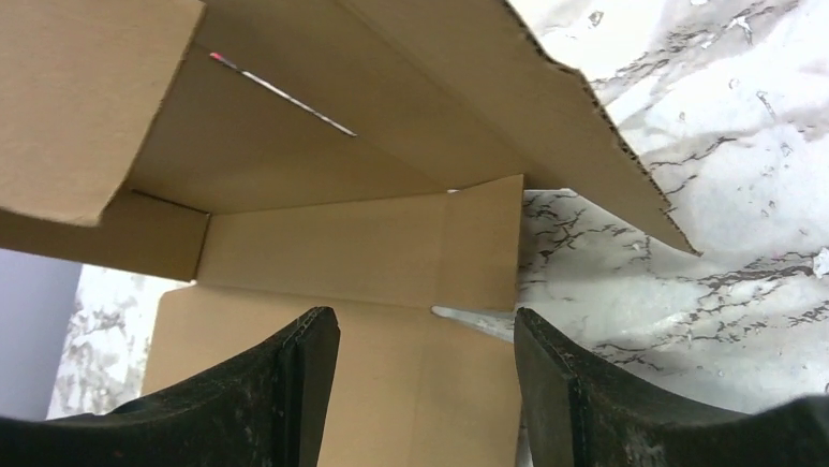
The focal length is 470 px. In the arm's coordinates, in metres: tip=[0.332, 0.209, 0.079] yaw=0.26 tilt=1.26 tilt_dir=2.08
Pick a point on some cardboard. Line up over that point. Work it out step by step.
Cardboard: pixel (167, 174)
Going straight down, the gripper lands at: (519, 340)
Offset right in the image: about -0.193 m
Offset up in the image: about 0.109 m
Image right, in the arm's axes = (cos(yaw), sin(yaw)) = (cos(0.26), sin(0.26)) = (0.966, 0.257)
Image up, in the arm's axes = (-sin(yaw), cos(yaw)) = (-0.257, 0.966)
Move = offset right * image right + offset up * image up = -0.193 * (0.966, 0.257) + 0.109 * (-0.257, 0.966) = (-0.214, 0.056) m
Target = tip + move = (0.332, 0.209) + (-0.214, 0.056) = (0.118, 0.265) m
Length of the move = sqrt((-0.214)^2 + 0.056^2) = 0.221 m
Lined up to begin with (within 0.02 m)? 0.221 >= 0.02, so no
